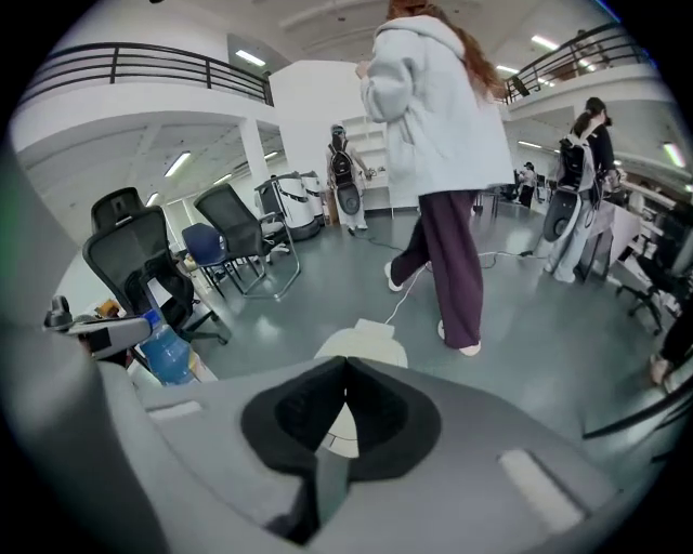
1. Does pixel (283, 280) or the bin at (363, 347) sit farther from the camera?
pixel (283, 280)
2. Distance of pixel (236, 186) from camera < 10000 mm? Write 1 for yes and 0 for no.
1
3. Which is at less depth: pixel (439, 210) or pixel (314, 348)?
pixel (439, 210)
